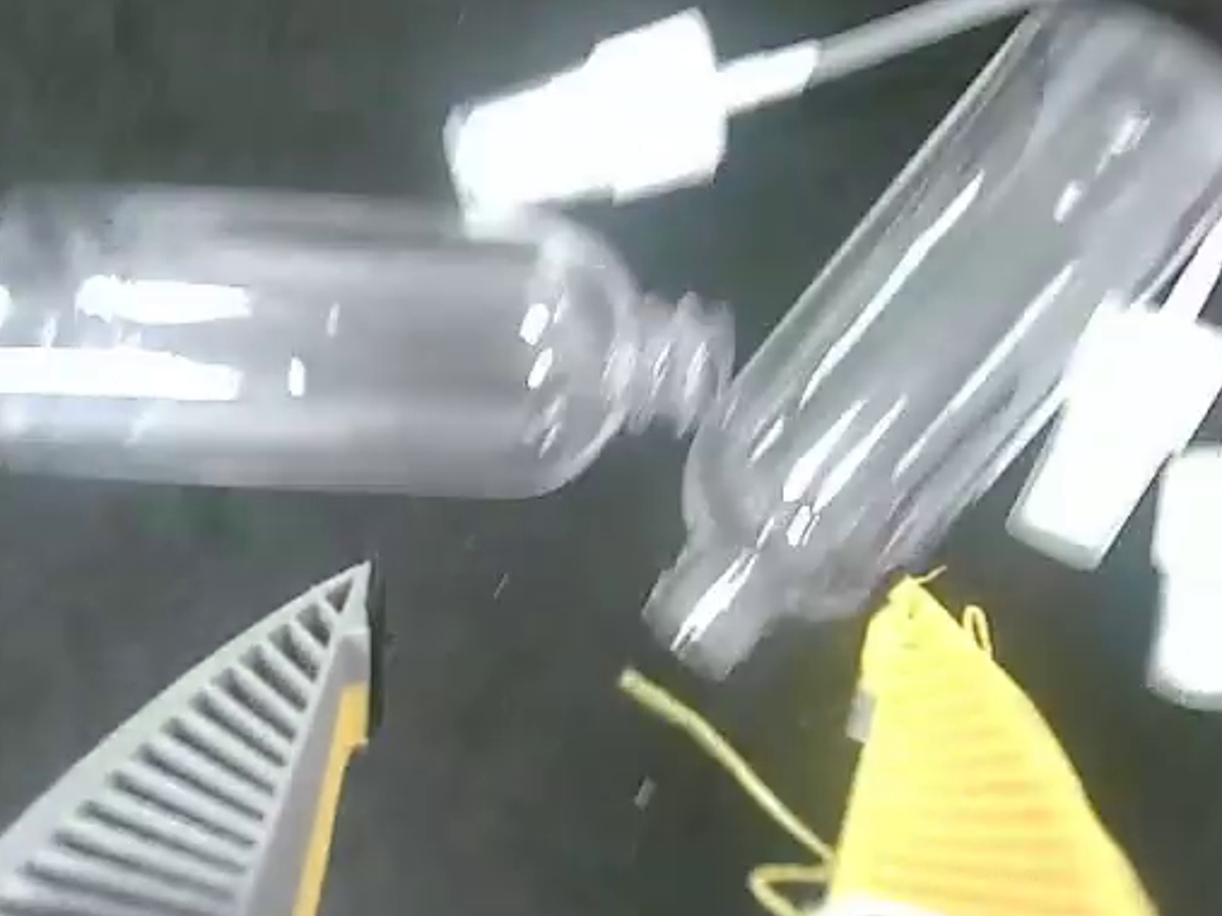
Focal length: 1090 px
If a sheet slid horizontally across the camera's lens and covered the flat-lying bottle located at <304, 338> before the slanted bottle located at <955, 338>, which side did it come in from, left or right?

Left.

In which direction, right or left, would the flat-lying bottle located at <304, 338> travel across the frame if it were taken away from the middle?

Left.

If a spotlight crossed the photo starting at the right edge, would it light the slanted bottle located at <955, 338> after or before lighting the centre?

Before.

